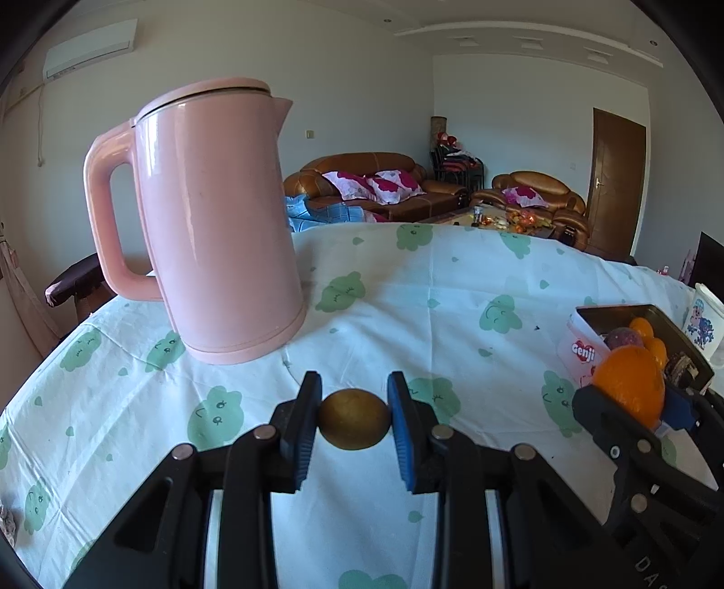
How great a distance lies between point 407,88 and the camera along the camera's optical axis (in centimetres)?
300.7

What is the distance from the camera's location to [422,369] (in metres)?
0.213

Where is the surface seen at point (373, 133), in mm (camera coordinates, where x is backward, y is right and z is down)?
(-2943, 248, -2189)

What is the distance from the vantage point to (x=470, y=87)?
297.5 centimetres

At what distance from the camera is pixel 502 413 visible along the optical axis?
171 millimetres

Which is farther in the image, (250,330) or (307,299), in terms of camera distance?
(307,299)

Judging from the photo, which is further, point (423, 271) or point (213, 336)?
point (423, 271)

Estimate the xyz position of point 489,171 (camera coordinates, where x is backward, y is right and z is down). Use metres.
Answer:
(-3.499, 2.084, -2.124)

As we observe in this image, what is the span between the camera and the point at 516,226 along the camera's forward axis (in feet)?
5.439

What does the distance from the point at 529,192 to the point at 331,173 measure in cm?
242.2

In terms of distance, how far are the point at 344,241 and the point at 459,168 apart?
3.832 m

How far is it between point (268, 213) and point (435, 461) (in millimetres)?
204

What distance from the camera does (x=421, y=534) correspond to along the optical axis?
108mm

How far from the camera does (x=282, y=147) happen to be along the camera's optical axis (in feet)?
7.396

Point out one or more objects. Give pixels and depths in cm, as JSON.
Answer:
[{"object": "small brownish-green fruit", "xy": [354, 425], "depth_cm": 9.6}, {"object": "pink kettle", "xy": [212, 226], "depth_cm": 17.8}]

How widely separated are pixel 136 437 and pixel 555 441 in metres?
0.312

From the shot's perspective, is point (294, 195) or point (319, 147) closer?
point (294, 195)

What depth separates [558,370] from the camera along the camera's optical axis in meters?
0.197
